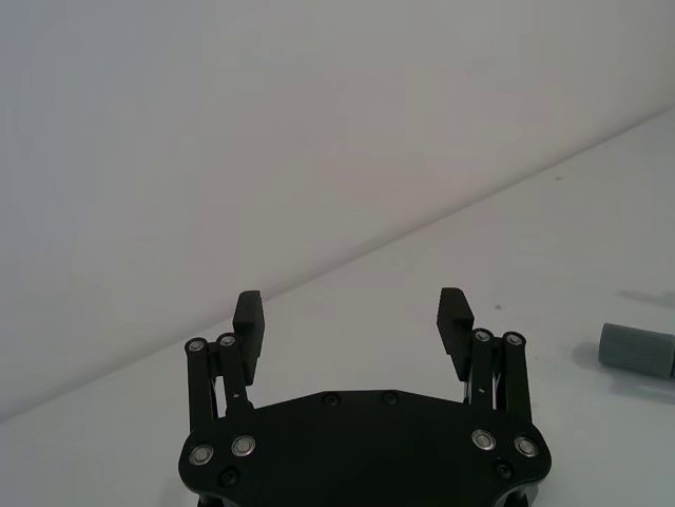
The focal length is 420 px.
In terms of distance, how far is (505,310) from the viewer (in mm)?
342

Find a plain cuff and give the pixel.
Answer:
(635, 350)
